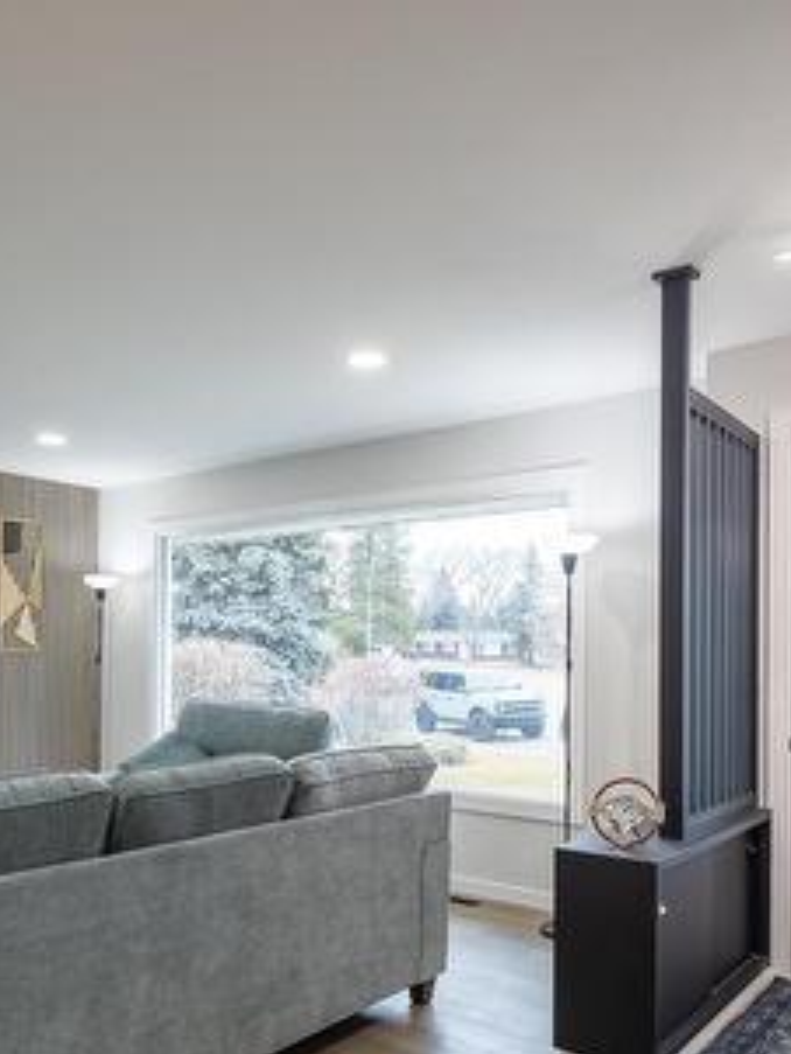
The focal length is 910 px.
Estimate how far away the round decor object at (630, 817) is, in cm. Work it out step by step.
Opposite edges: (586, 813), (664, 813)
Physical size ≈ 24.5 cm
Size in the image = 664 - 586 = 78 px
Depth = focal length · physical size / size in the image = 910 · 24.5 / 78 = 285.8 cm
